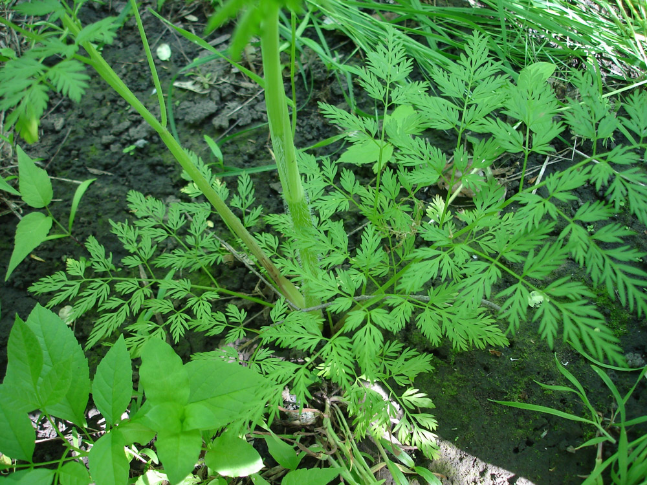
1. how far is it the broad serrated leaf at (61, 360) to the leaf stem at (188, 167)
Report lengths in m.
roughly 0.133 meters
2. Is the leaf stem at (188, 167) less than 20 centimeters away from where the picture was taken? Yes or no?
no
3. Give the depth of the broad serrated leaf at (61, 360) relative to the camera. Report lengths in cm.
roughly 27.2 centimeters
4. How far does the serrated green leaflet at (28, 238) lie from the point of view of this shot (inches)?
roughly 14.4 inches
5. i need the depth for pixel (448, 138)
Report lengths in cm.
roughly 46.4 centimeters
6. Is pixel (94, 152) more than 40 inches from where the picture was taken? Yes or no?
no
